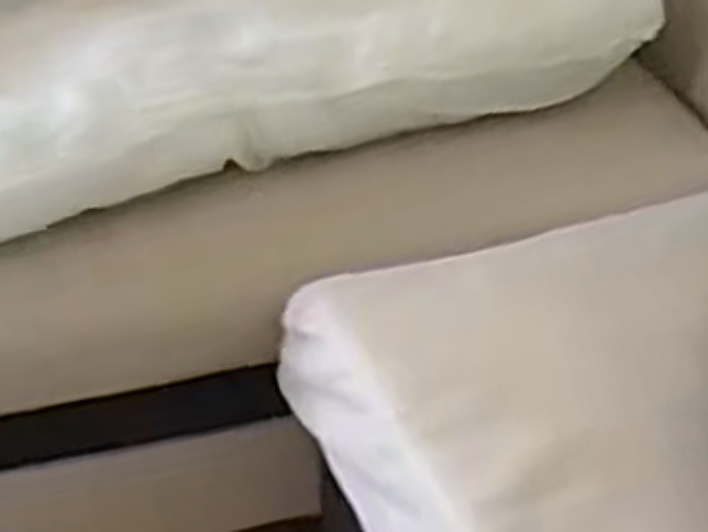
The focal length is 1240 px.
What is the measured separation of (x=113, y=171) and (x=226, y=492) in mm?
313

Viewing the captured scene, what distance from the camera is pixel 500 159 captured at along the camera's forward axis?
3.316ft

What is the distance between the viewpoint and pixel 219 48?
0.91 metres

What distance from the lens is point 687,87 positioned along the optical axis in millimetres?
1086

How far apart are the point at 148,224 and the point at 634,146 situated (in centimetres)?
39.4

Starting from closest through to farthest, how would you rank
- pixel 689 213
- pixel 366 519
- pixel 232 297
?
1. pixel 366 519
2. pixel 689 213
3. pixel 232 297

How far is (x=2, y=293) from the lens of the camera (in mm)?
883

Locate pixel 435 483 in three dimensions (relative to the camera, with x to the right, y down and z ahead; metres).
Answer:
(0.045, 0.120, 0.680)

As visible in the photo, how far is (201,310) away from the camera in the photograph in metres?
0.95

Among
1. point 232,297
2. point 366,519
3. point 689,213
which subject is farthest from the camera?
point 232,297

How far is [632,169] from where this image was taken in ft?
3.32

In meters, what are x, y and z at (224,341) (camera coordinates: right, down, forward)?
(-0.101, 0.059, 0.968)

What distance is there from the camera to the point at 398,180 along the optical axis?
0.99 metres

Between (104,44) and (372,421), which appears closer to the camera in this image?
(372,421)

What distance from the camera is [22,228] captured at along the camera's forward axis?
0.86 m

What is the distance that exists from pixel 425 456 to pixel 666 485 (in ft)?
0.43

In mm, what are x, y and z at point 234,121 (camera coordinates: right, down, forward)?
(-89, -107, 931)

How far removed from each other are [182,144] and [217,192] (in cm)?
5.2

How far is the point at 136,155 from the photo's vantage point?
0.89 m

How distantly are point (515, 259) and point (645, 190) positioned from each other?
0.740 feet

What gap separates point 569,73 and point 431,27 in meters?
0.12

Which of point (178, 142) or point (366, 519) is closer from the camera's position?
point (366, 519)
